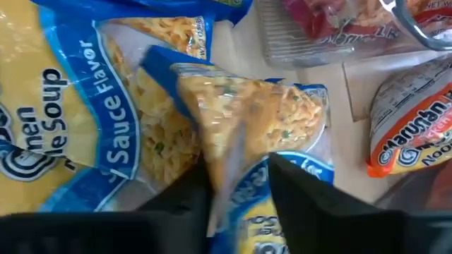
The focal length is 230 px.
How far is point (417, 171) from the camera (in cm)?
20.7
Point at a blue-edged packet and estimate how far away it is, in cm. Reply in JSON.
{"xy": [88, 116], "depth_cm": 10.4}
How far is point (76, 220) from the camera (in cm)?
3.4
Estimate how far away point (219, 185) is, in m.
0.085
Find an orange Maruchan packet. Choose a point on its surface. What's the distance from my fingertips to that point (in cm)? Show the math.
Where the fingertips would meet: at (247, 165), depth ≈ 10.9 cm
Orange Maruchan packet: at (412, 105), depth ≈ 16.1 cm
Ahead = object depth - fingertip depth = 16.1 - 10.9 = 5.2 cm
Right of the fingertips ≈ 12.0 cm
Down from the fingertips ≈ -3.3 cm
Distance = √(ahead² + right² + down²) = √(5.2² + 12.0² + (-3.3)²) = 13.5 cm
